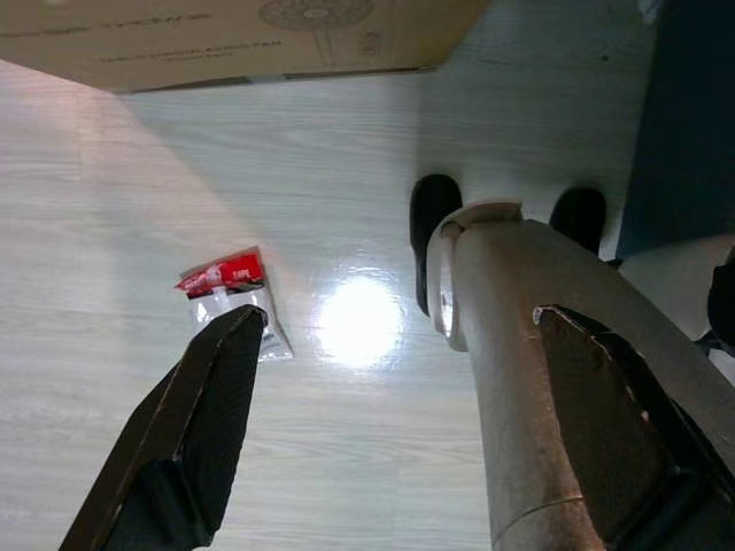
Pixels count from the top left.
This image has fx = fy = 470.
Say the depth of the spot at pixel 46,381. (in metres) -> ~0.684m
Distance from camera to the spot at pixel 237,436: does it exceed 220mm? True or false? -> false
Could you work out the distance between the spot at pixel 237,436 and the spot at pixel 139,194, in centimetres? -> ~60.0cm
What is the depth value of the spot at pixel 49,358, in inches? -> ~26.5in
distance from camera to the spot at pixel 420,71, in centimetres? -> ~55.8cm
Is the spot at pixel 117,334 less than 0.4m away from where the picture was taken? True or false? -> false
